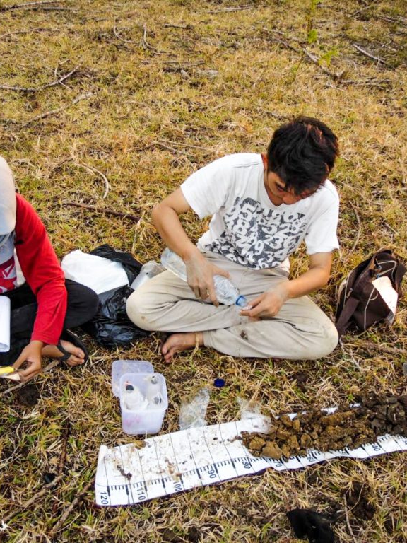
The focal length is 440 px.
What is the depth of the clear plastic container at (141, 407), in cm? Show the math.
Edges: (144, 373), (144, 435)
Physical span ≈ 30.6 cm
Span in pixels = 435 - 373 = 62 px
Distance = focal length · physical span / span in pixels = 440 · 30.6 / 62 = 217.2 cm
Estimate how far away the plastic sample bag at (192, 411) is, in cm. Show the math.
Edges: (201, 388), (196, 427)
Physical span ≈ 20.9 cm
Span in pixels = √((201 - 196)² + (427 - 388)²) = 39 px
Distance = focal length · physical span / span in pixels = 440 · 20.9 / 39 = 235.8 cm
